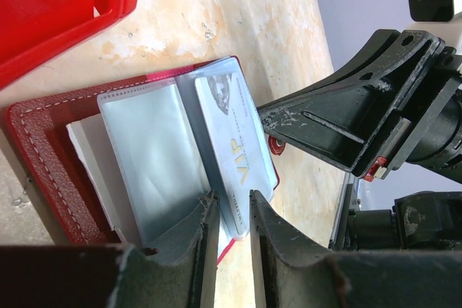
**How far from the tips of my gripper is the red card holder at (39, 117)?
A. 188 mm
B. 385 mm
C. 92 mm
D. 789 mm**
C

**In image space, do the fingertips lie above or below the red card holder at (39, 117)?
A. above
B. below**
B

